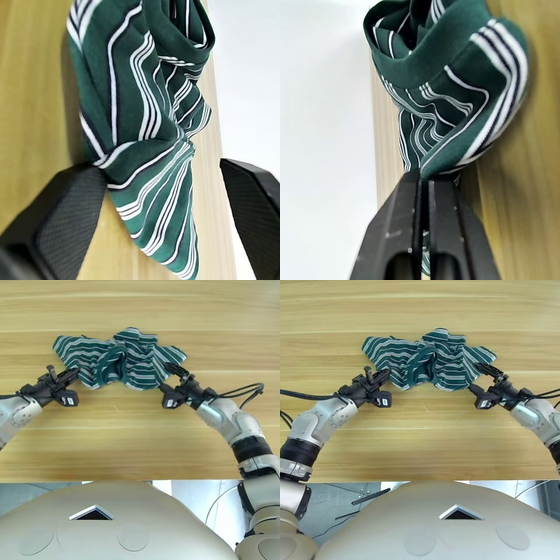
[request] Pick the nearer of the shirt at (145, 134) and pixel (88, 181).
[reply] pixel (88, 181)
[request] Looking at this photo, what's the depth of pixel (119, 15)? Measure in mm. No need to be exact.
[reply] 94 mm
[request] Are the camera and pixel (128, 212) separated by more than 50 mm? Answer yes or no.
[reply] yes
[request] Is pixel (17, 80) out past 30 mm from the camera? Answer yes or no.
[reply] yes
